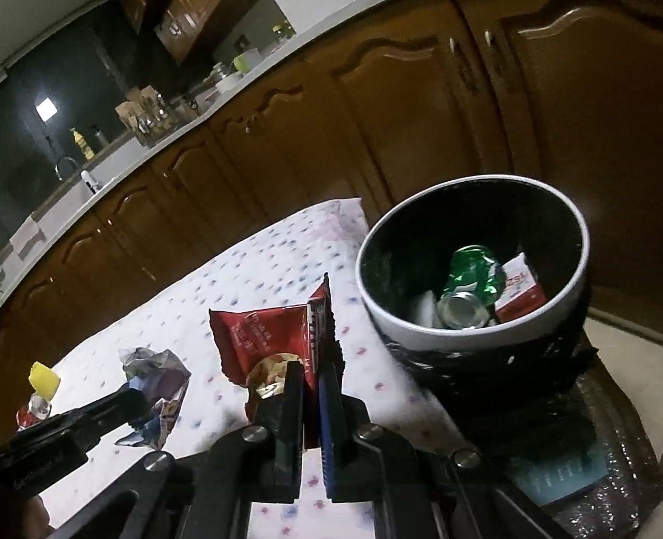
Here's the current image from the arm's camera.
How far off is the sink tap at pixel 89,180 from whoever took this picture in cm? Tell me briefly. Answer: Roughly 139.7 cm.
how far away is pixel 220,324 from the sink tap at pixel 89,180
Report lengths in cm. Tell me briefly. Answer: Roughly 190.5 cm.
Range to the yellow cap at pixel 42,380 in cm? Tell me briefly. Answer: 43.8 cm.
Please report the distance between the lens and the small red-and-white carton at pixel 519,289. Report lengths in cm. Tell me briefly. Answer: Roughly 26.0 cm from the viewpoint.
Could you estimate how far the green can at pixel 470,285 is from the camera in cm? Tell me briefly. Answer: About 31.4 cm from the camera.
I'd like to know which is nearer the camera: pixel 160,368 or the red snack bag at pixel 268,341. Tell me briefly. Answer: That would be the red snack bag at pixel 268,341.
I'd like the distance from the camera to pixel 221,89. Report lengths in cm. Tell me briefly. Answer: Close to 144.0 cm.
